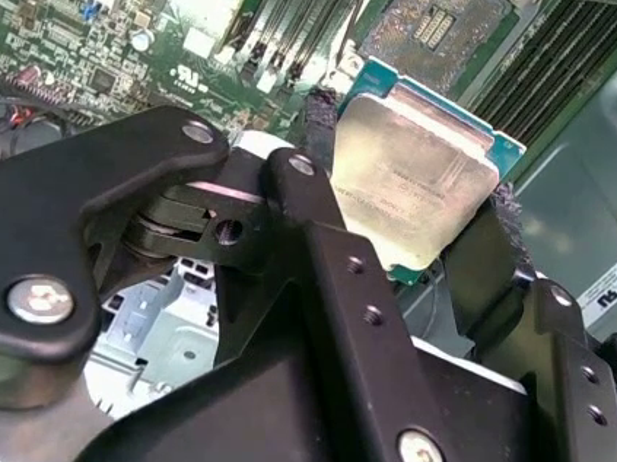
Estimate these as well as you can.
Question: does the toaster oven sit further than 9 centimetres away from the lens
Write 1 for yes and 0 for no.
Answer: This photo doesn't show any toaster oven.

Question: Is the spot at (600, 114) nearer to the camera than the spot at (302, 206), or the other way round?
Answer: the spot at (302, 206)

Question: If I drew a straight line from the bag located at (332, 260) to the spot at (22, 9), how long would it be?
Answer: No bag in view, so I can't say.

